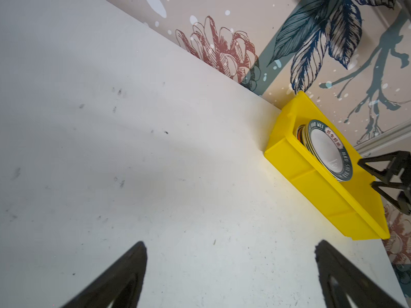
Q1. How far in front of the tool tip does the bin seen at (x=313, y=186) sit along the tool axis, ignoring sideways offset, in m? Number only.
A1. 0.282

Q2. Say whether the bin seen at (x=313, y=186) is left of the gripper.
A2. no

